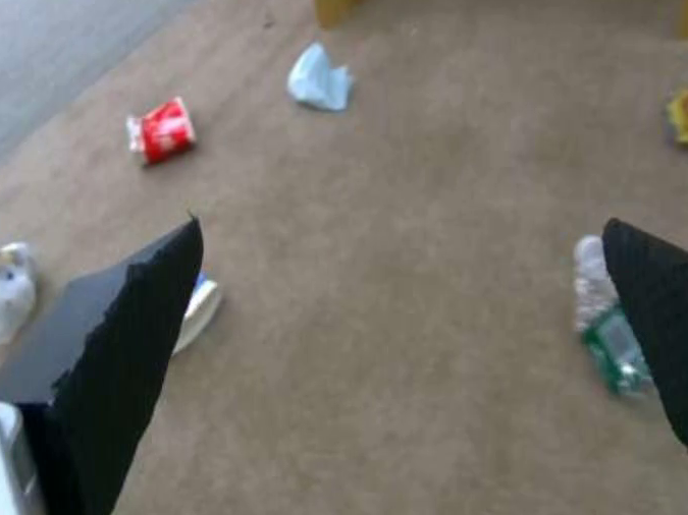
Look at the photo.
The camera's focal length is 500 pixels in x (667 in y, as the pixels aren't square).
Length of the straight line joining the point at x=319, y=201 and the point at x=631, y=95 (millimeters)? 456
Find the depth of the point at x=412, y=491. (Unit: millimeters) 433
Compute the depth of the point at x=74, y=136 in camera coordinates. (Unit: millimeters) 1084
